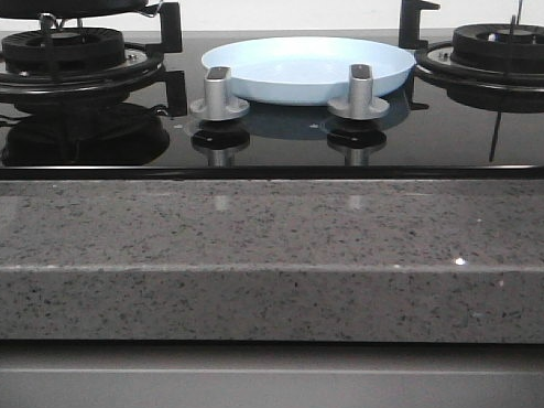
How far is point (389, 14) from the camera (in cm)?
77.4
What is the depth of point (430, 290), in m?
0.236
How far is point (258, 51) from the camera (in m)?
0.548
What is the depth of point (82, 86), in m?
0.465
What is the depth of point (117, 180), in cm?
31.4
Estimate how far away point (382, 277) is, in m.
0.234
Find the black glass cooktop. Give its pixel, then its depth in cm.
(430, 130), 83.5 cm
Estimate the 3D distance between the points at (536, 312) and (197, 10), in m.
0.658
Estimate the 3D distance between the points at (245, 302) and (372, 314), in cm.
5.7
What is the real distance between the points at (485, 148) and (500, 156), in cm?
3.2
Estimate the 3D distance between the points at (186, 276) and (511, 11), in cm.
70.9
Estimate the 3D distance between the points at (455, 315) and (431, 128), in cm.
62.9
